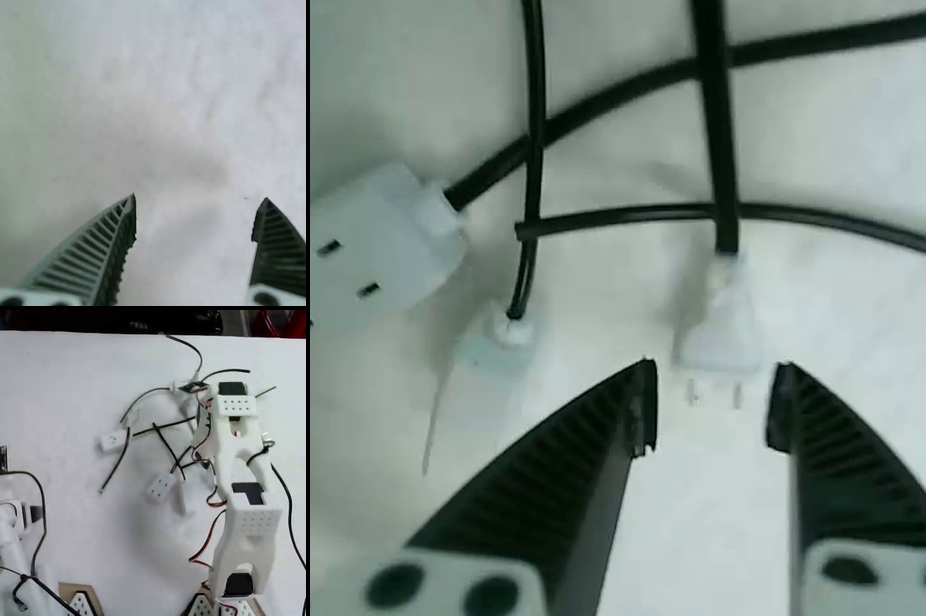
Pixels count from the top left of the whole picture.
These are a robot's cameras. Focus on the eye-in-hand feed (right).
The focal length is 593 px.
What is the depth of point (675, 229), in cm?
14.4
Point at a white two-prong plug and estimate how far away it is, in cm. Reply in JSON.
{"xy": [716, 333], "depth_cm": 15.6}
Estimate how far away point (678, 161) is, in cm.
13.4
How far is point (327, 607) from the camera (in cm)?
6.7
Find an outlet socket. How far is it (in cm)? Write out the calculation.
Position in the image: (353, 250)
Opposite edges: (324, 195), (385, 310)
Apparent size = √((385 - 324)² + (310 - 195)²) = 130 px
True size ≈ 2.8 cm
Distance = focal length × true size / apparent size = 593 × 2.8 / 130 = 12.8 cm
